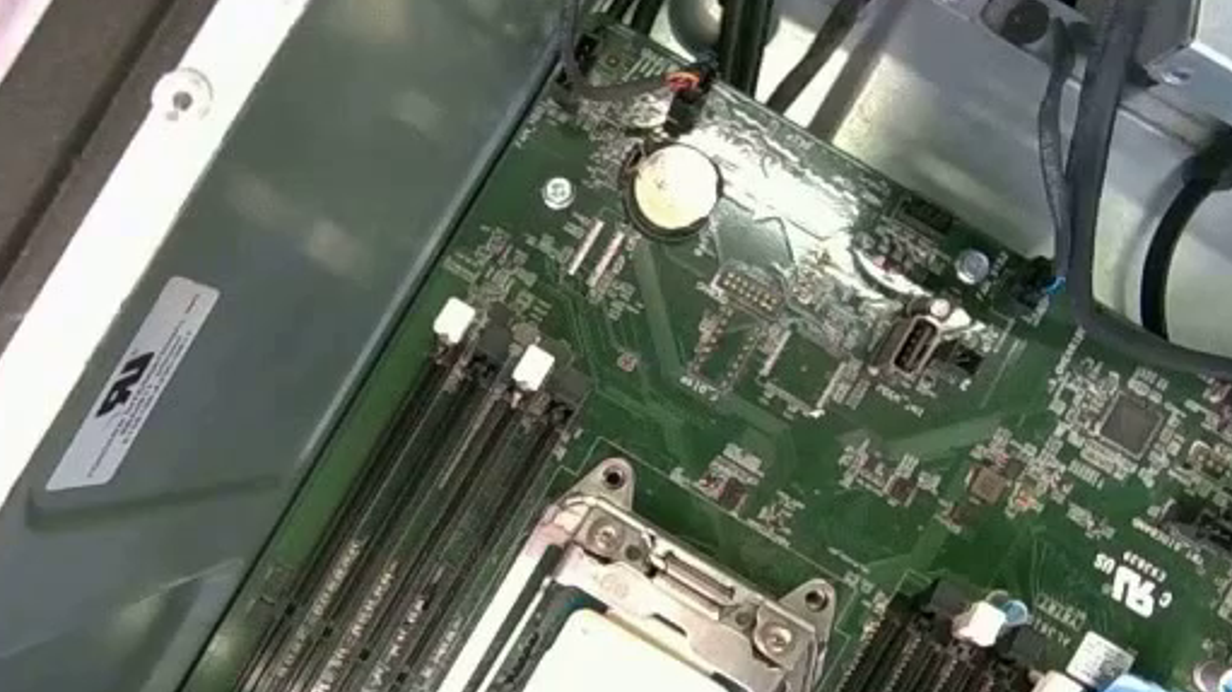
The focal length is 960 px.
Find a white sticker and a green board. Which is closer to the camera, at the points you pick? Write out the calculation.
White sticker: at (131, 389), depth ≈ 11.9 cm
Green board: at (787, 379), depth ≈ 22.8 cm
Depths: 11.9 < 22.8
Answer: white sticker
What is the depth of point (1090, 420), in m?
0.227
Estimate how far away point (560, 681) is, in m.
0.218
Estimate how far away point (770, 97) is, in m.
0.245
